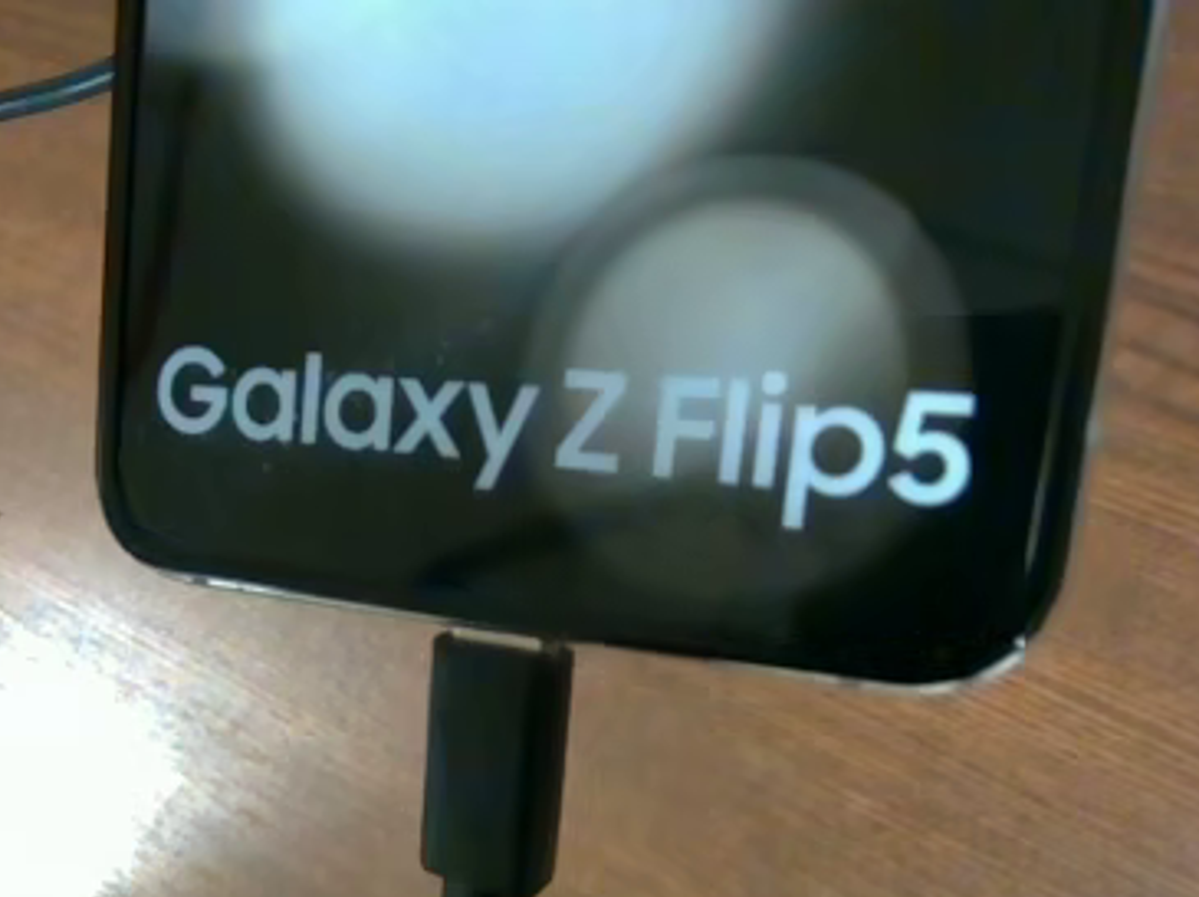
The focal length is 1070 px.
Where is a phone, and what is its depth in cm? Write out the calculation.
Position in the image: (612, 280)
Opposite edges: (105, 299), (1103, 346)
Apparent span = √((1103 − 105)² + (346 − 299)²) = 999 px
Real span ≈ 6.8 cm
Depth = focal length × real span / apparent span = 1070 × 6.8 / 999 = 7.3 cm
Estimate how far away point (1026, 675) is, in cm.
25.6
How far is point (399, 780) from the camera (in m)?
0.317
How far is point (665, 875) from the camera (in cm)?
28.4
